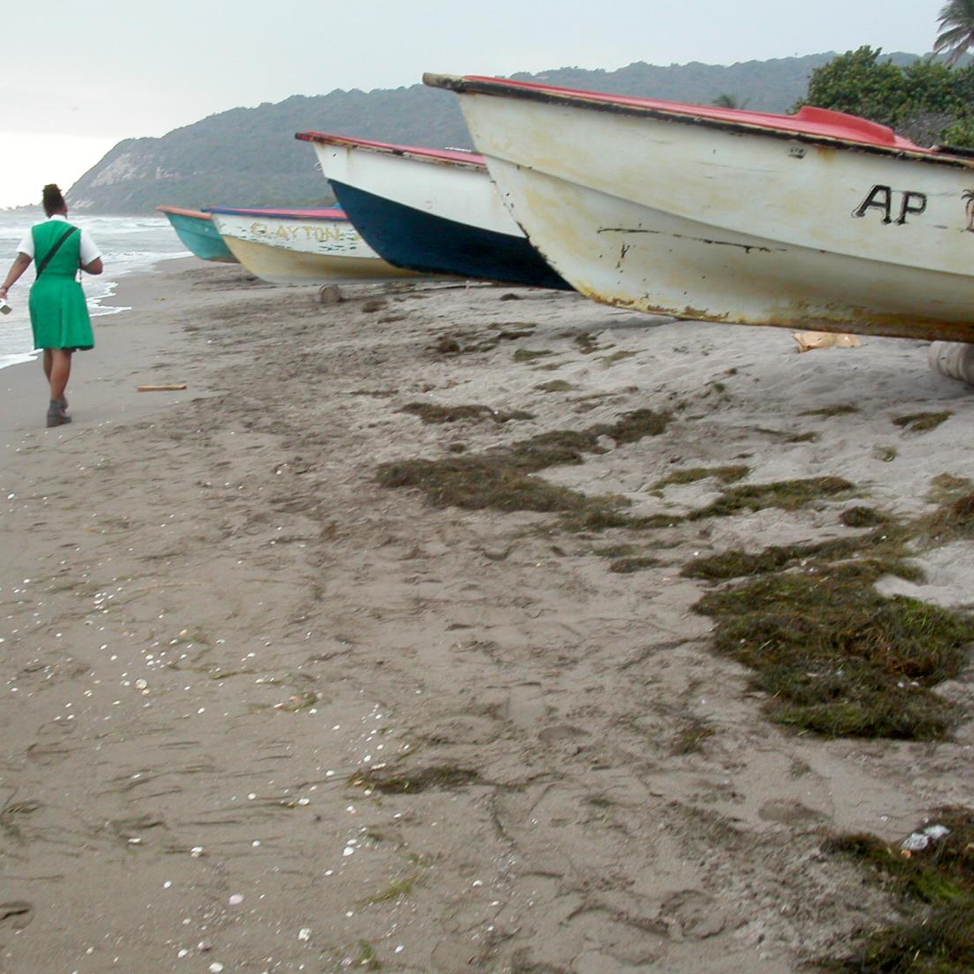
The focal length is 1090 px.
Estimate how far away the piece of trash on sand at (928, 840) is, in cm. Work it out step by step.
Edge pixels: (900, 850), (948, 828)
Real span ≈ 10.3 cm
Span in the image = √((948 − 900)² + (850 − 828)²) = 53 px
Distance = focal length × real span ÷ span in the image = 1090 × 10.3 ÷ 53 = 211.8 cm
